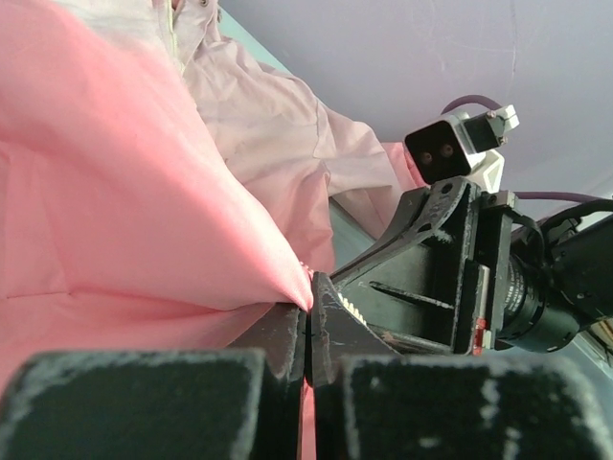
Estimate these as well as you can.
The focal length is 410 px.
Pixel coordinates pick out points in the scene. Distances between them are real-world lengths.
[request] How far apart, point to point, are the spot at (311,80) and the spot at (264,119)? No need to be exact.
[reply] 10 inches
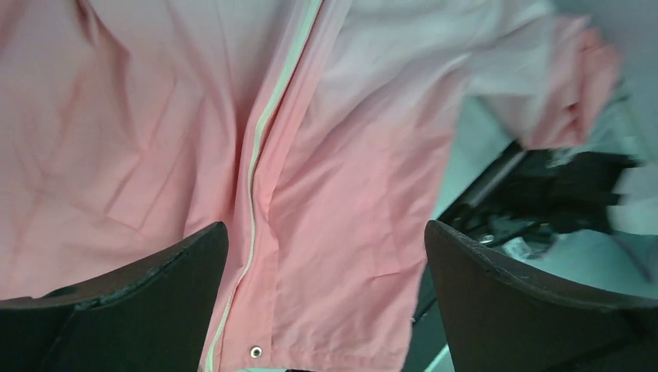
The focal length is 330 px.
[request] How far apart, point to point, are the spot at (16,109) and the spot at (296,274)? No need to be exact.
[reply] 12 inches
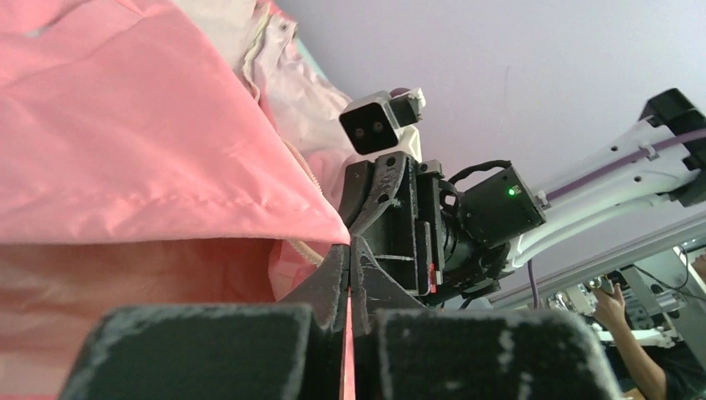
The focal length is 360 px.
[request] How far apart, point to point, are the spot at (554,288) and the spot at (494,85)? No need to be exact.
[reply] 19 inches
